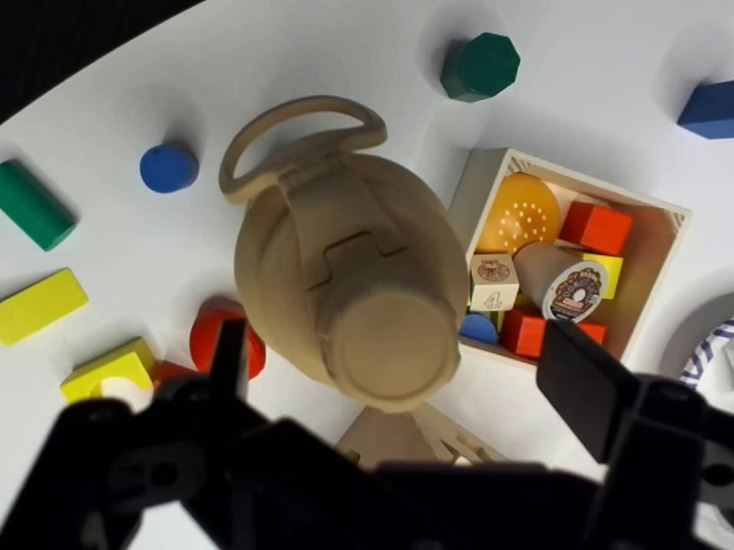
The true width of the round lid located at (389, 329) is 4 cm.
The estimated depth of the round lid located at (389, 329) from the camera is 16 cm.
